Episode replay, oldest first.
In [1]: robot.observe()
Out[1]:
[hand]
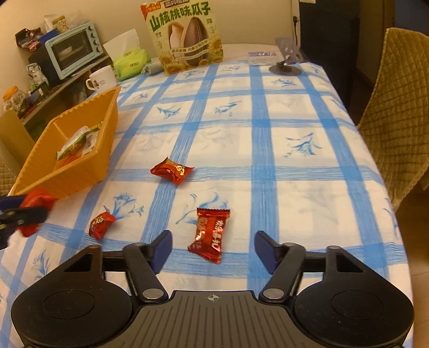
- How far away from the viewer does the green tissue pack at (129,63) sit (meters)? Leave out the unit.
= 0.620
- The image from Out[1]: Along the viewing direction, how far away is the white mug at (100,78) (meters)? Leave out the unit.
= 0.547
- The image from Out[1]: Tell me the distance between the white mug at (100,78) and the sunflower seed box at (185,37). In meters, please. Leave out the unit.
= 0.305
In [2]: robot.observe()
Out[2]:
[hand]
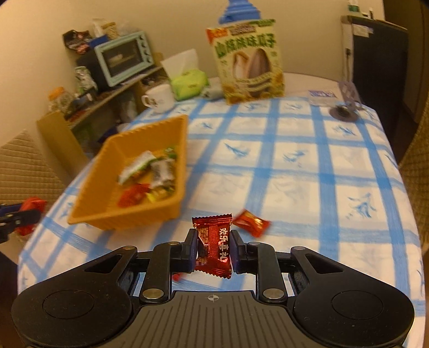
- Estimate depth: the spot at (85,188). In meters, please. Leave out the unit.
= 0.331
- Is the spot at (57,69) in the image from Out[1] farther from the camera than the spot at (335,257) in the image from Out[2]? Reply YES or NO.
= YES
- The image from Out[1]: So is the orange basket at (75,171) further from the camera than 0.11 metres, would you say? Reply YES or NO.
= YES
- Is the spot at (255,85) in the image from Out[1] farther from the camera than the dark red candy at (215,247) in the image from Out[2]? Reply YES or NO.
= YES
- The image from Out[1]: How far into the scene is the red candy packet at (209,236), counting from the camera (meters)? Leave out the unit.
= 0.183
